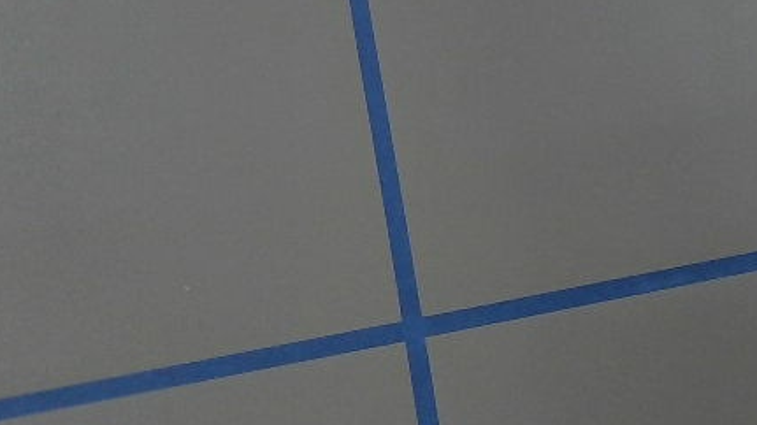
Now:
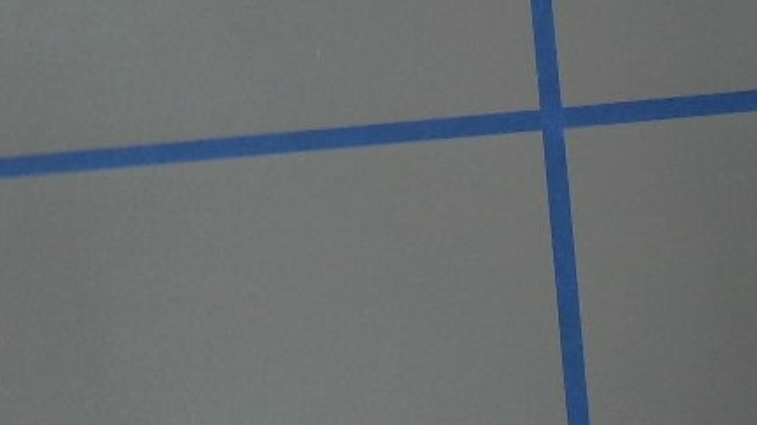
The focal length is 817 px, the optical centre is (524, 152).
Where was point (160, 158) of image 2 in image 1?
[27, 410]
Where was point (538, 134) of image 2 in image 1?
[401, 345]
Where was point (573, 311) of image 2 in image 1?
out of view
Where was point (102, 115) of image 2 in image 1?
out of view
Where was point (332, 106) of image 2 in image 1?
[200, 339]
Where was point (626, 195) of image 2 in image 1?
[488, 395]
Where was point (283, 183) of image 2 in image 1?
[154, 421]
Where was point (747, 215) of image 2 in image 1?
[601, 401]
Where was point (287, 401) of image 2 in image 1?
out of view
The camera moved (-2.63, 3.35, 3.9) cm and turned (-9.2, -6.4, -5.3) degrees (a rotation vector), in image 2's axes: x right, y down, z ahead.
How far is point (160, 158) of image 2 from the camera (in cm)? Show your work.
Match in image 1: (27, 410)
Lens distortion: small
With the camera's turn undone = (27, 410) rotated by (9.2, 6.4, 5.3) degrees = (144, 223)
Parallax in y = 223 - 158 = 65 px
Pixels from centre = 223 - 152 = 71 px
Depth = (focal length · move down - pixels from centre · move ahead) / parallax = (817 · 3.35 - 71 · 3.9) / 65 = (2736.95 - 276.9) / 65 = 2460.05 / 65 = 37.8 cm
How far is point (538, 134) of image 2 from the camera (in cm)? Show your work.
Match in image 1: (401, 345)
Lens distortion: small
With the camera's turn undone = (401, 345) rotated by (9.2, 6.4, 5.3) degrees = (484, 202)
Parallax in y = 202 - 134 = 68 px
Pixels from centre = 202 - 152 = 50 px
Depth = (focal length · move down - pixels from centre · move ahead) / parallax = (817 · 3.35 - 50 · 3.9) / 68 = (2736.95 - 195) / 68 = 2541.95 / 68 = 37.4 cm
